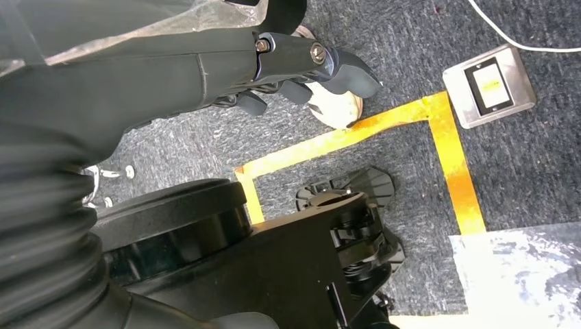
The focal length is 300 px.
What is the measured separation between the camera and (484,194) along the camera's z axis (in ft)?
1.851

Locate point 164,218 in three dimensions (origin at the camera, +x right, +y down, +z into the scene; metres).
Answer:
(-0.070, 0.031, 0.161)

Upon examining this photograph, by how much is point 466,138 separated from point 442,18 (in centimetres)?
23.4

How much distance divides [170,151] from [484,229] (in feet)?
2.912

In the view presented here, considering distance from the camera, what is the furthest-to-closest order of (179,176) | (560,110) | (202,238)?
(179,176), (560,110), (202,238)

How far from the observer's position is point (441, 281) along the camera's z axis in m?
0.618

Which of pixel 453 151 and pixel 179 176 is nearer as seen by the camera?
pixel 453 151

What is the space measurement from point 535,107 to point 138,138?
1102 millimetres

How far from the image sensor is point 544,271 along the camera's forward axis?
1.772 ft

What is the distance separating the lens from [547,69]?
504mm

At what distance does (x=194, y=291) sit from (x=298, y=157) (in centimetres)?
60.5

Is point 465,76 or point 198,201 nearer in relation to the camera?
point 198,201

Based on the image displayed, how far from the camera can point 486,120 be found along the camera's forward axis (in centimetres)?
54.6

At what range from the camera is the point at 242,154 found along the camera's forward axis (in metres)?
0.844

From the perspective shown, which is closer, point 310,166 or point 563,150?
point 563,150

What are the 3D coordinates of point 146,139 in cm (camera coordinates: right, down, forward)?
(-49.9, -8.1, 101.4)

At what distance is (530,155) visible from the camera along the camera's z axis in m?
0.526

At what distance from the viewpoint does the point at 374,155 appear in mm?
653

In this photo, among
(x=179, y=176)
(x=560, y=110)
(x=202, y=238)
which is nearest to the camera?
(x=202, y=238)

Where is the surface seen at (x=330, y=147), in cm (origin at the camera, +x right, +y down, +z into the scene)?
(9.2, -3.6, 70.4)

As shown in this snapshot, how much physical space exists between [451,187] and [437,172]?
0.040 metres

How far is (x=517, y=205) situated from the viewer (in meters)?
0.543

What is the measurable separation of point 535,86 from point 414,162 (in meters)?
0.239
